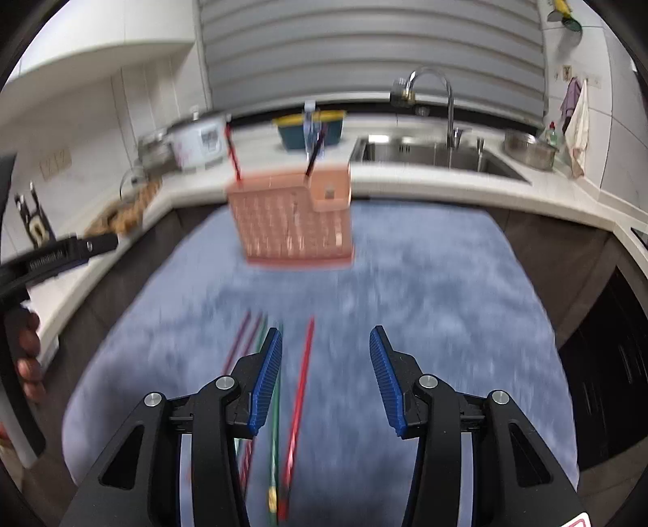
Operator: Is the point at column 246, row 110 nearer the camera than the point at column 244, row 414, or is it the reverse? Answer in JSON.
Robot: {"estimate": "point at column 244, row 414"}
Operator: Where along the depth axis is the point at column 220, row 393, counting from the camera, in cm? Answer in JSON.
Robot: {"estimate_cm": 6.9}
Operator: Could you estimate how far the point at column 126, row 267 is from the camera, in cm? Answer in JSON.
Robot: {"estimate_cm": 54.1}
Operator: please estimate depth for the point at column 261, row 76
[cm] Answer in JSON.
Robot: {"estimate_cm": 88.4}
